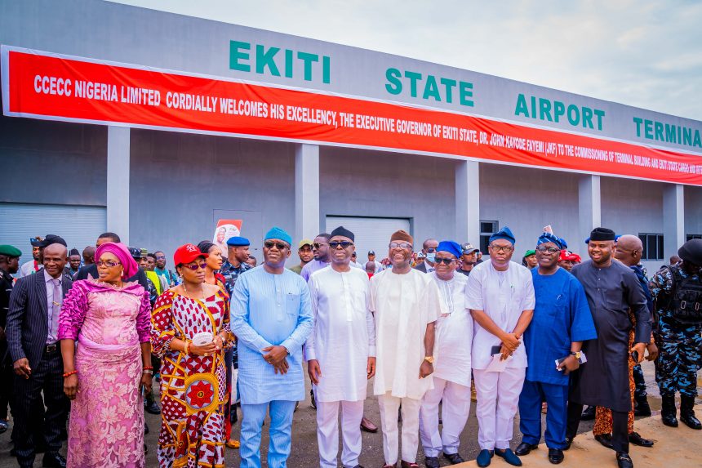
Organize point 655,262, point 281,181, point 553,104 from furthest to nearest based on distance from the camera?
point 655,262, point 553,104, point 281,181

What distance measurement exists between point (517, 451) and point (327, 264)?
2754mm

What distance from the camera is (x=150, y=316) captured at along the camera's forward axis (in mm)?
3625

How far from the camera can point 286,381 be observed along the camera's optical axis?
3.49 metres

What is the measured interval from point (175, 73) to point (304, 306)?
22.2ft

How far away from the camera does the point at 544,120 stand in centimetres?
1415

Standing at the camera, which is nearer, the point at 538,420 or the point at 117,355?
the point at 117,355

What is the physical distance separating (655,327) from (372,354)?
313cm

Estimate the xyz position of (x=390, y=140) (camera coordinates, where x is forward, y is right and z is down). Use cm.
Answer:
(1084, 91, -215)

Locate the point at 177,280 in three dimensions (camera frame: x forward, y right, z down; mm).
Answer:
(9352, -3426, 919)

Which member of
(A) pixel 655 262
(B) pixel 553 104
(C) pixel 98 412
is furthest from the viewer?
(A) pixel 655 262

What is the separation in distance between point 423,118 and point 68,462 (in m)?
9.77

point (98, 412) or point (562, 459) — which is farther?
point (562, 459)

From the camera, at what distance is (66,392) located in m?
3.23

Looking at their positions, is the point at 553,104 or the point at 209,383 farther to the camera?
the point at 553,104

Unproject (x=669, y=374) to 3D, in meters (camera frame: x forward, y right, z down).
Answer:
(4.72, 3.18, 1.40)

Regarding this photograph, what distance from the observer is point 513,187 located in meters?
14.7

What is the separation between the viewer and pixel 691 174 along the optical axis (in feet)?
54.2

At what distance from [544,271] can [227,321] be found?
2657 millimetres

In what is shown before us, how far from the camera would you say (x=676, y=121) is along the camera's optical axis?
17266mm

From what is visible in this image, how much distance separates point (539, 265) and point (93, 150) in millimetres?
9050

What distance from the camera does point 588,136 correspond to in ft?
45.6

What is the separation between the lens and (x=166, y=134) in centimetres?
1013
